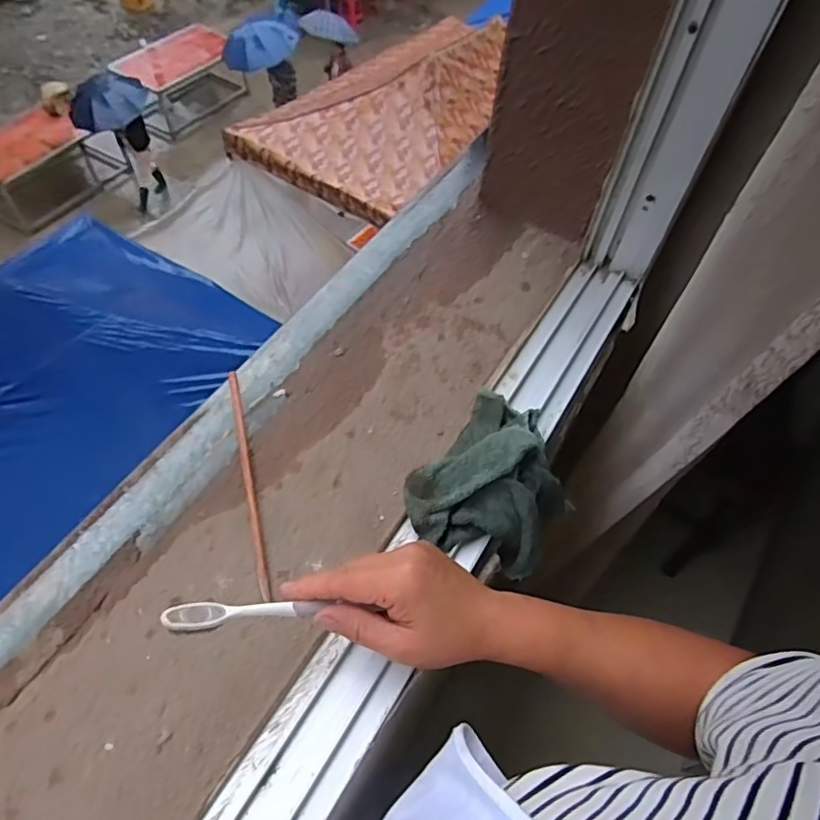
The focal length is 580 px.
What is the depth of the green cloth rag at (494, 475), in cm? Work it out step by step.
Edges: (528, 412), (455, 554)
Physical size: about 13.1 cm
Size in the image = sqrt((528 - 455)^2 + (554 - 412)^2) = 160 px
Distance = focal length * physical size / size in the image = 580 * 13.1 / 160 = 47.5 cm
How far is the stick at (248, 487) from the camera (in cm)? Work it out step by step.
Edges: (232, 372), (268, 600)
Physical size: about 18.5 cm
Size in the image = sqrt((268 - 232)^2 + (600 - 372)^2) = 231 px
Distance = focal length * physical size / size in the image = 580 * 18.5 / 231 = 46.5 cm
